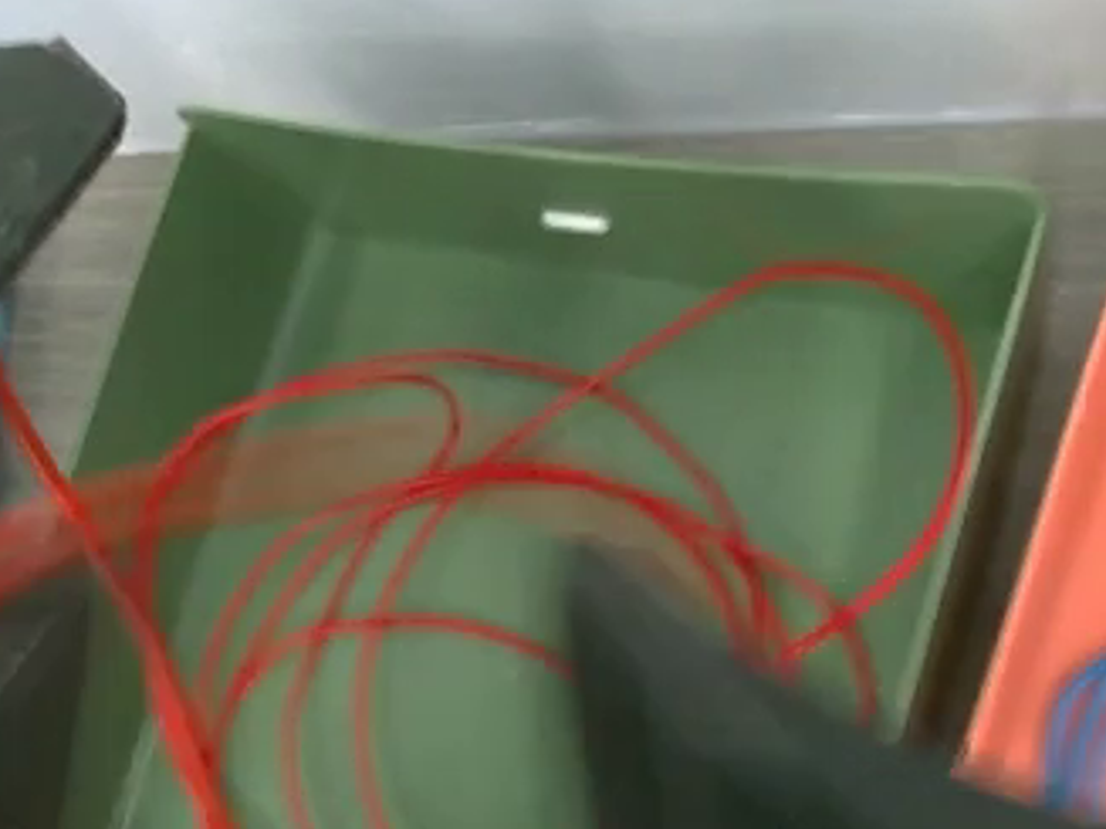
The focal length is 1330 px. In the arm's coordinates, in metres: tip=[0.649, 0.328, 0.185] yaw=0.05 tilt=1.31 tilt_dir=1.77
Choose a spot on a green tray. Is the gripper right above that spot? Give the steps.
Green tray: pixel (306, 245)
Where the gripper would land: (687, 756)
Gap right in the image: about -0.086 m
Gap up in the image: about 0.135 m
Image right, in the arm's axes = (cos(yaw), sin(yaw)) = (cos(0.05), sin(0.05)) = (0.999, 0.050)
Image up, in the arm's axes = (-sin(yaw), cos(yaw)) = (-0.050, 0.999)
Move = gap right * image right + gap up * image up = -0.086 * (0.999, 0.050) + 0.135 * (-0.050, 0.999) = (-0.093, 0.131) m
Goal = tip + move = (0.649, 0.328) + (-0.093, 0.131) = (0.556, 0.459) m
Distance to move = sqrt((-0.093)^2 + 0.131^2) = 0.161 m
Lined up (within 0.02 m)? 0.161 >= 0.02, so no
